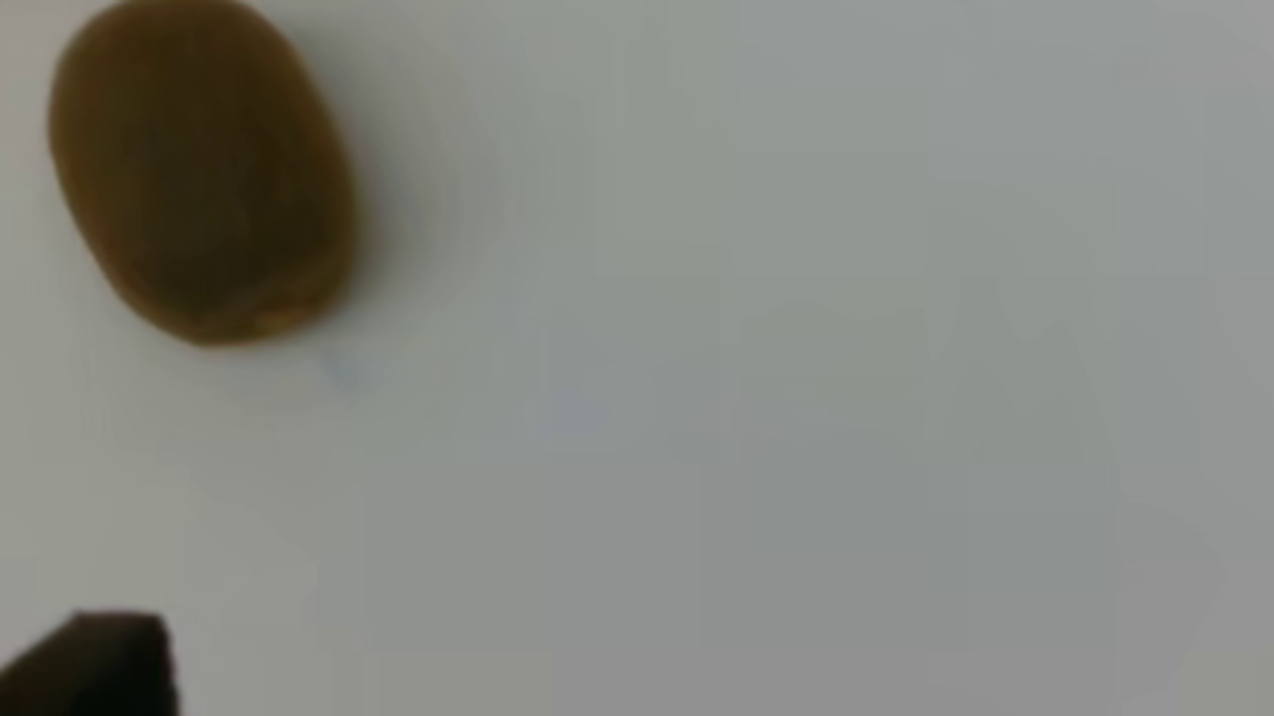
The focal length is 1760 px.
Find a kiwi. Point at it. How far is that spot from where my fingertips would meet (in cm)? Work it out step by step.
Where the fingertips would meet: pixel (801, 694), depth: about 12.0 cm
Kiwi: pixel (201, 159), depth: about 34.4 cm
Forward = object depth - fingertip depth = 34.4 - 12.0 = 22.4 cm
Right of the fingertips: about -10.8 cm
Down from the fingertips: about -4.6 cm
Straight-line distance = sqrt(forward^2 + right^2 + down^2) = sqrt(22.4^2 + (-10.8)^2 + (-4.6)^2) = 25.3 cm
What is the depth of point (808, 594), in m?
0.351
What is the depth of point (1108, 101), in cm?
39.7
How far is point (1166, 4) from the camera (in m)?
0.408
